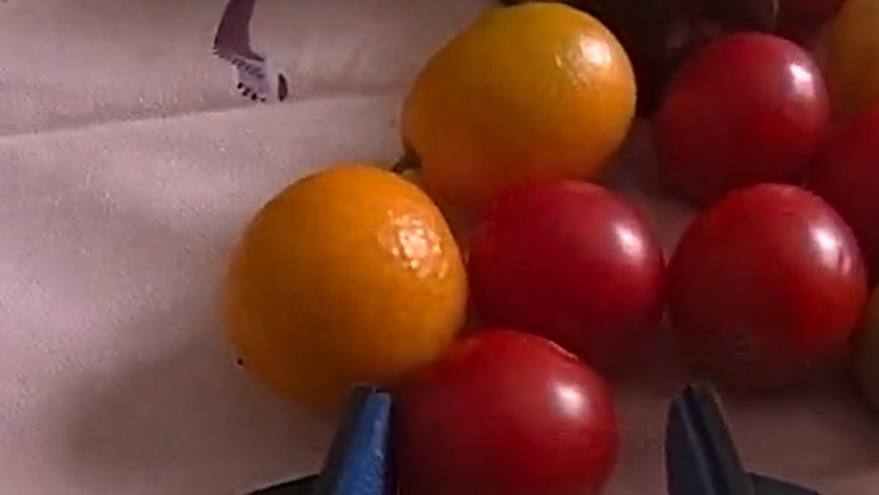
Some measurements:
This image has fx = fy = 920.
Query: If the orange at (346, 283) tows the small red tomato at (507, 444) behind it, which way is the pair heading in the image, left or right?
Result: Left
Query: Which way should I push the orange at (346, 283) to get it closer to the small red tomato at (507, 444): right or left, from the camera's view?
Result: Right
